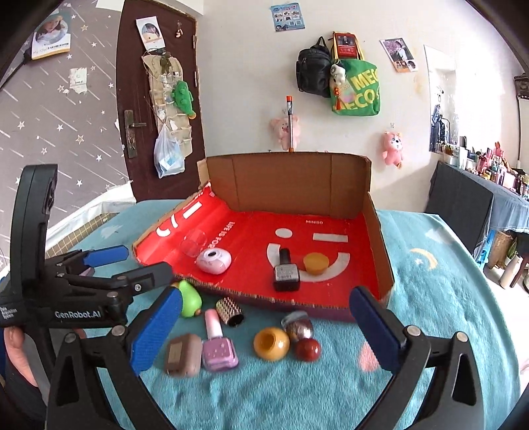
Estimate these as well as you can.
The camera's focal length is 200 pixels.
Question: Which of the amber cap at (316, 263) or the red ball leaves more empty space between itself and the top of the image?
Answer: the red ball

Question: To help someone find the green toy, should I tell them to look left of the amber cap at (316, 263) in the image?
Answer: yes

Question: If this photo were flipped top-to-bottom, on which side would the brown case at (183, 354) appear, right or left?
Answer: left

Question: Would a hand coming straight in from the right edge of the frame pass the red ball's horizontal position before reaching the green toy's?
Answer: yes

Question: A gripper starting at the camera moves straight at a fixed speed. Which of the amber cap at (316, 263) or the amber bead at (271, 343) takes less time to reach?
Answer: the amber bead

